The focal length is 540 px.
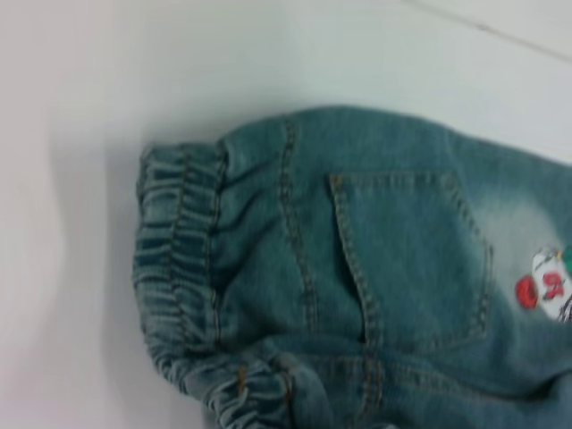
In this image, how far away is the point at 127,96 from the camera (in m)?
0.28

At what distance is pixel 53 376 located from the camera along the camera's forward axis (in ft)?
0.74

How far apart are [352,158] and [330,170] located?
0.073ft

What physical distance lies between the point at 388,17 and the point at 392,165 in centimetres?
14.1

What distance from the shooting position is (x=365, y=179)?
35.8cm

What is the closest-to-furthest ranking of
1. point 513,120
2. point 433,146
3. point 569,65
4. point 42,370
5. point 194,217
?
point 42,370 < point 194,217 < point 433,146 < point 513,120 < point 569,65

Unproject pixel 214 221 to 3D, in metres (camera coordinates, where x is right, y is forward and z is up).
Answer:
(-0.034, 0.278, -0.002)

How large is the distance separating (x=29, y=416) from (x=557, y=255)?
0.42 m

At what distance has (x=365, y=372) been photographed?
30.4cm

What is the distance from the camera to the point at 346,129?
1.157 ft

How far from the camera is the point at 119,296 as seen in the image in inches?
9.83

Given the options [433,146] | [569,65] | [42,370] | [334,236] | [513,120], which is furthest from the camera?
[569,65]

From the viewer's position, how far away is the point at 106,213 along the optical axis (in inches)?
10.17

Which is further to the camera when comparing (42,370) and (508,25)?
(508,25)

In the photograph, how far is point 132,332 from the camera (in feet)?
0.81

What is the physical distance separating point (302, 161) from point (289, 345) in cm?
11.0

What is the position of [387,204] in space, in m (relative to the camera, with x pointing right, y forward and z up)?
(0.072, 0.365, 0.009)

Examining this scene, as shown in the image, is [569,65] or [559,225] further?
[569,65]

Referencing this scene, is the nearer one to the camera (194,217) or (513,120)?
(194,217)

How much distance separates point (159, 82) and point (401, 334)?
20.4 cm

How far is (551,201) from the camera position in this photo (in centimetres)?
48.6

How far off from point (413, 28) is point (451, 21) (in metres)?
0.06

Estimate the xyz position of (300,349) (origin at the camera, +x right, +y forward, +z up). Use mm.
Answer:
(11, 286, -69)
